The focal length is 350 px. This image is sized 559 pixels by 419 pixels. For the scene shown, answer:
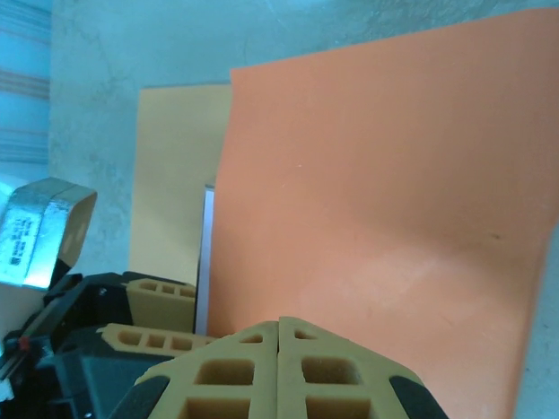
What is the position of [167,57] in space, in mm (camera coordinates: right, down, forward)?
(-105, -143, 330)

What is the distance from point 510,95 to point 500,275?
0.08 m

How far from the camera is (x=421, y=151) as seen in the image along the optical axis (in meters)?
0.17

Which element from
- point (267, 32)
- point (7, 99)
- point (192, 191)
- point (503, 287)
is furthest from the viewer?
point (7, 99)

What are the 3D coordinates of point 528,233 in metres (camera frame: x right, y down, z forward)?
(0.107, 0.010, 0.151)

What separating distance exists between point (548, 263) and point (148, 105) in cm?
34.3

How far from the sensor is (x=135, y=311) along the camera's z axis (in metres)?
0.21

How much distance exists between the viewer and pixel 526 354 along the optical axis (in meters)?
0.16

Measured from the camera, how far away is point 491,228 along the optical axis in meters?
0.16

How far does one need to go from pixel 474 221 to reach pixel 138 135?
1.064 feet

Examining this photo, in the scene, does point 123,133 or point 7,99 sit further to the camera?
point 7,99

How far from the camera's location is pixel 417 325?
0.17 metres

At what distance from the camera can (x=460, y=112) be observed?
16.4 centimetres

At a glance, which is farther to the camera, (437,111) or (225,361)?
(437,111)

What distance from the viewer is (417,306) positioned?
0.17 metres

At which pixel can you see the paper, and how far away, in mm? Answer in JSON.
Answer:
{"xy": [379, 174], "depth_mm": 181}

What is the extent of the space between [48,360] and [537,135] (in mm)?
225

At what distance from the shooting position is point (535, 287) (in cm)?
15.1
